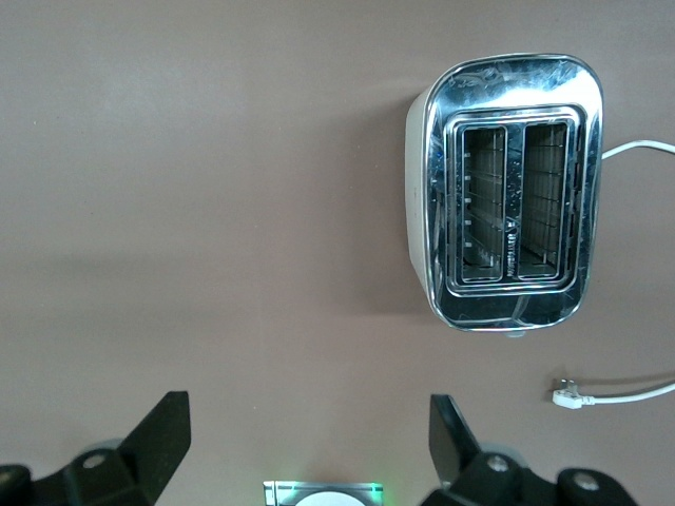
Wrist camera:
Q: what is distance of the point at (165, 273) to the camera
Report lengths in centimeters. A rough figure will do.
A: 59 centimeters
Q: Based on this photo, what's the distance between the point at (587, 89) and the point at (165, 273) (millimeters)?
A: 548 millimeters
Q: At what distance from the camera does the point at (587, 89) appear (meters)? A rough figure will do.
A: 0.34 meters
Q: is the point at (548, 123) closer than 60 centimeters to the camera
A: Yes
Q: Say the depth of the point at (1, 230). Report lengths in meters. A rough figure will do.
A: 0.58 meters
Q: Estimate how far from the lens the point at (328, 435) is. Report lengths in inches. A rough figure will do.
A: 25 inches
